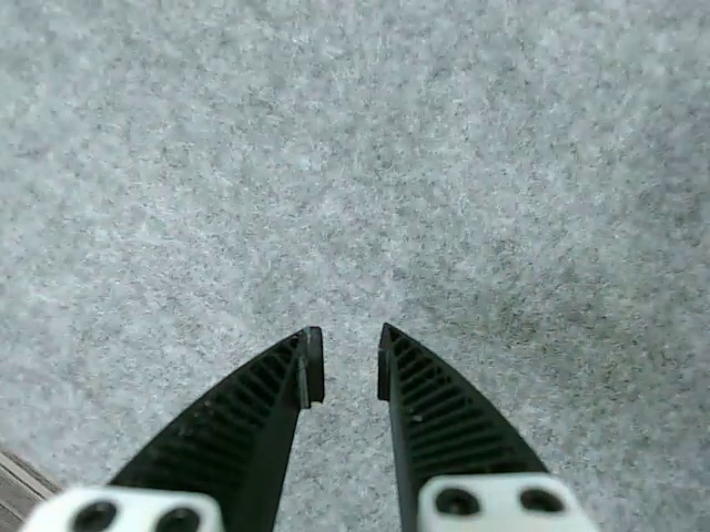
Are the camera and point (255, 169) separated by more than 100 millimetres? Answer yes or no.
=> yes
Are the camera and point (24, 47) separated by more than 76 millimetres? Answer yes or no.
=> yes
Are the camera and point (247, 444) separated by more than 70 millimetres? Answer yes or no.
=> yes
Are the camera and point (466, 74) separated by more than 80 millimetres? Answer yes or no.
=> yes
Are the camera and point (569, 57) separated by more than 100 millimetres? Answer yes or no.
=> yes
Are the camera and point (387, 149) separated by more than 90 millimetres? Answer yes or no.
=> yes
